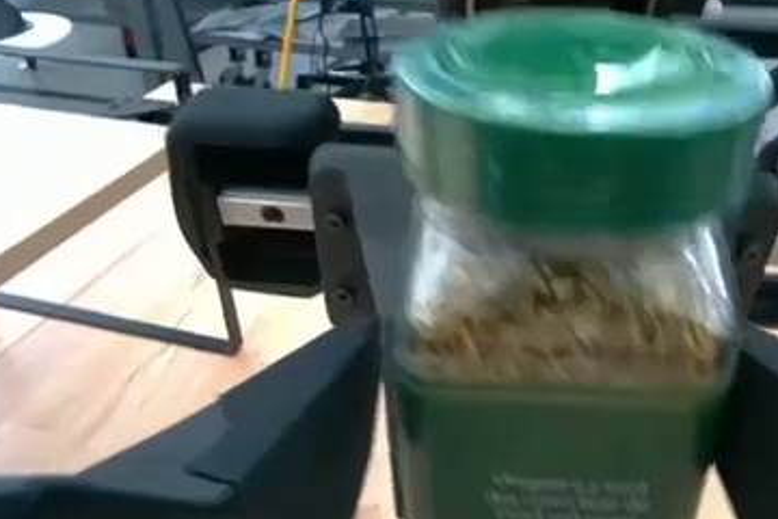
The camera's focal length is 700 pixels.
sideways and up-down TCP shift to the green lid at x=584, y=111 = right: 0.000 metres / up: 0.043 metres
